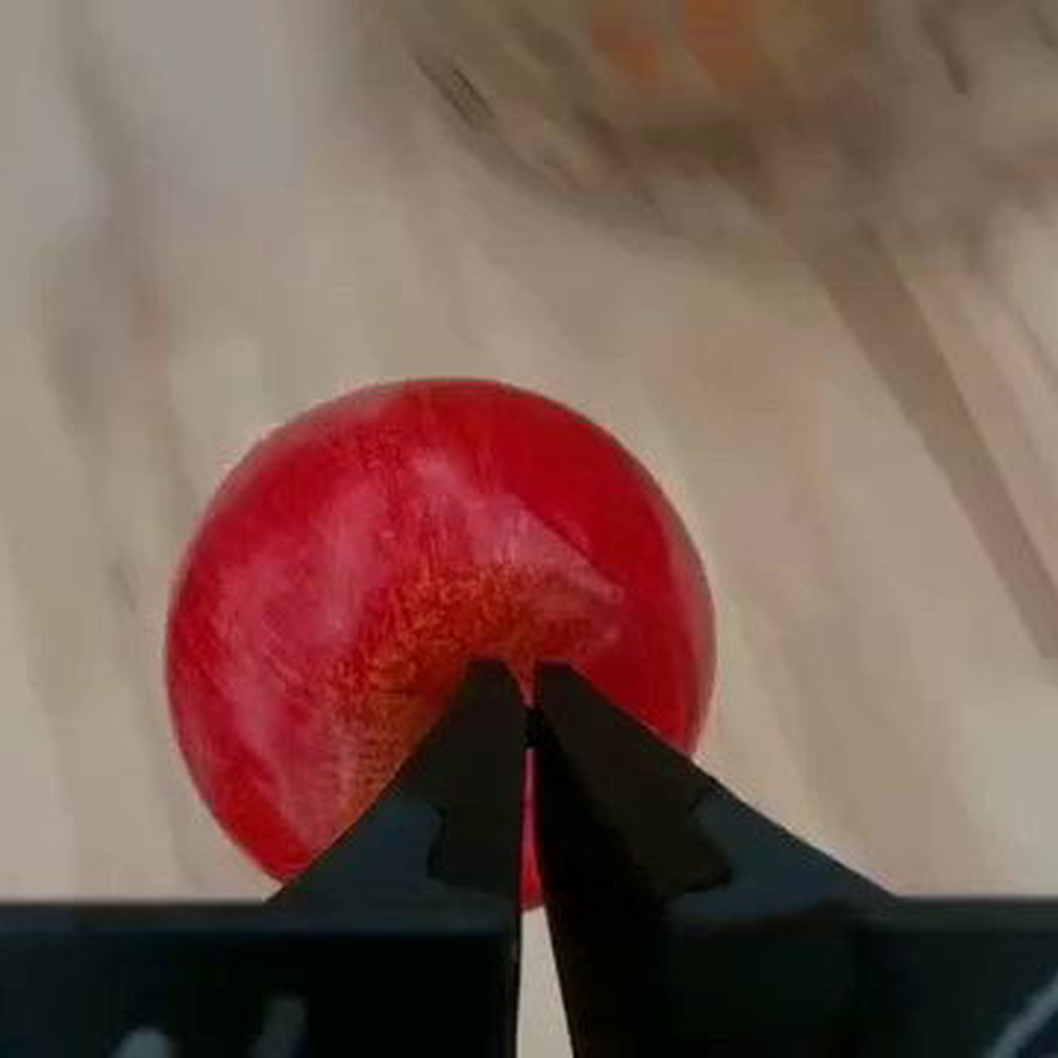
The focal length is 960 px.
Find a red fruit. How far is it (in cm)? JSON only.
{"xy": [439, 530], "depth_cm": 12.2}
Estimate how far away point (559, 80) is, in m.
0.345
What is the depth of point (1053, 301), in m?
0.300
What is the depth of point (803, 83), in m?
0.317
